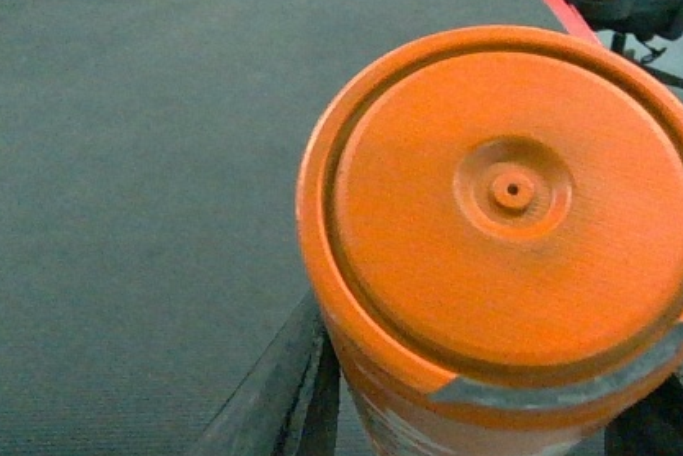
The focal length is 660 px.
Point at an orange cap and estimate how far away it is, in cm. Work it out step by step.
Position in the image: (518, 214)
Edges: (507, 26), (526, 386)
Apparent span = √((526 − 507)² + (386 − 26)²) = 361 px
Physical span ≈ 3.7 cm
Distance = focal length × physical span ÷ apparent span = 660 × 3.7 ÷ 361 = 6.8 cm
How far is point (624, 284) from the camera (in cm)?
6.3
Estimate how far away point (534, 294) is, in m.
0.063
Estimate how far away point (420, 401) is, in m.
0.064
